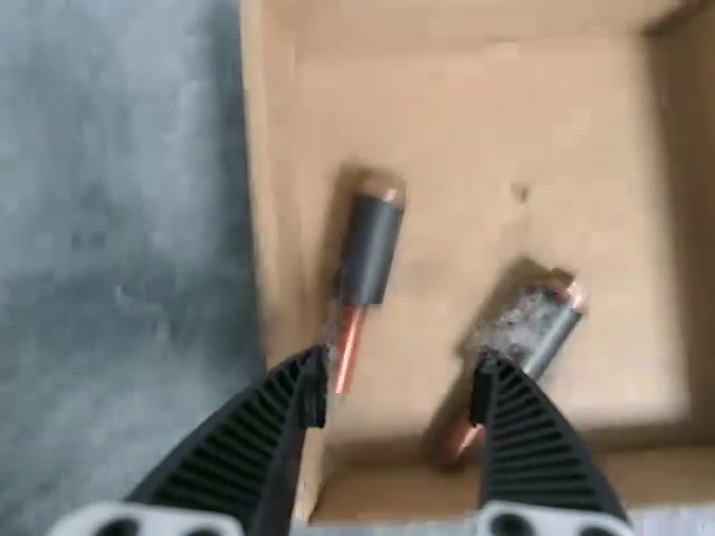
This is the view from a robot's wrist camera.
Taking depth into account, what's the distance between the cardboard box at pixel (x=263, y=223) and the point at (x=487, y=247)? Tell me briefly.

The cardboard box at pixel (x=263, y=223) and the point at (x=487, y=247) are 7.7 centimeters apart.

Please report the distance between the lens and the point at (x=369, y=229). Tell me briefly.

From the lens, the point at (x=369, y=229) is about 15.9 centimeters away.

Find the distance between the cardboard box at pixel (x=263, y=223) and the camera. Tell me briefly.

Looking through the camera, the cardboard box at pixel (x=263, y=223) is about 13.9 centimeters away.

